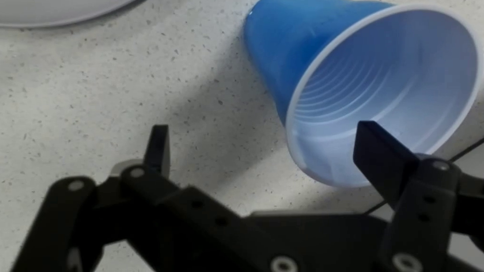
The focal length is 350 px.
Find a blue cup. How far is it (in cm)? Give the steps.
Pixel: (408, 53)
Endpoints: (346, 186), (368, 1)
Size in pixels = sqrt((368 - 346)^2 + (186 - 1)^2) = 186 px
Actual size: about 9.1 cm
Distance = focal length * actual size / size in pixels = 350 * 9.1 / 186 = 17.1 cm
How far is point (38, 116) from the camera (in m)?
0.247
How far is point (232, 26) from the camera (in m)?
0.246
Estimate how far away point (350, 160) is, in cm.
18.8
